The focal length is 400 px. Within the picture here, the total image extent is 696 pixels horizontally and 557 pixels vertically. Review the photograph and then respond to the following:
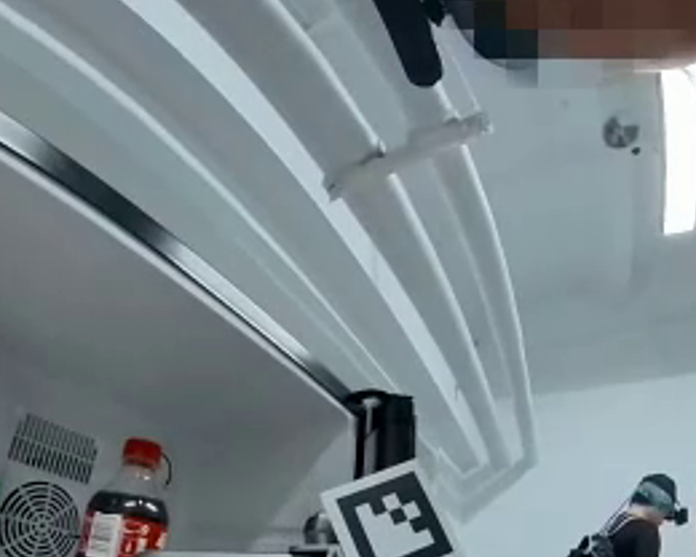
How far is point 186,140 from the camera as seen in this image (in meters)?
1.020

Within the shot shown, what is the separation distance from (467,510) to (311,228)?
7.933 feet

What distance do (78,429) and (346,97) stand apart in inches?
36.45

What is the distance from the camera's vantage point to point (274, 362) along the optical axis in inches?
11.63

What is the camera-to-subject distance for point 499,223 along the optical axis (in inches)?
113.85

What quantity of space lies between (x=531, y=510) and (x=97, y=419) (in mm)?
3004

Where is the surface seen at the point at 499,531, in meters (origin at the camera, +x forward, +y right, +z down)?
(2.497, 1.147, 1.578)

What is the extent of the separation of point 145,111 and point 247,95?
243 millimetres

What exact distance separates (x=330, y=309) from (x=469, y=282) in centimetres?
48.9

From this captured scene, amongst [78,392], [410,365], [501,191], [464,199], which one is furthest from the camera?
[501,191]

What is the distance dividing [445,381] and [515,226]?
1360 mm

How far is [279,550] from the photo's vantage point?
1.009ft

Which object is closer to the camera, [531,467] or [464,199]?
[464,199]

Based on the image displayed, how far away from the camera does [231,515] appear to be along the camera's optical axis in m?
0.351

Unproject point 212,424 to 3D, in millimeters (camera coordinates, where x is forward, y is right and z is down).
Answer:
(363, -127, 139)

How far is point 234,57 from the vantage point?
2.901 ft

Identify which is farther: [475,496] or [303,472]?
[475,496]

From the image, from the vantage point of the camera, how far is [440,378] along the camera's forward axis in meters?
2.011

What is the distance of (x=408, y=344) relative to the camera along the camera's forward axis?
176.6 centimetres

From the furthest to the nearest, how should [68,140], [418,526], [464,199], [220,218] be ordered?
[464,199] > [220,218] > [68,140] > [418,526]

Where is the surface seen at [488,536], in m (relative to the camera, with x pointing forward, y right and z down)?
(2.496, 1.083, 1.627)

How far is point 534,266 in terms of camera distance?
3.173m

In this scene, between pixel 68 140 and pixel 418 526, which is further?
pixel 68 140
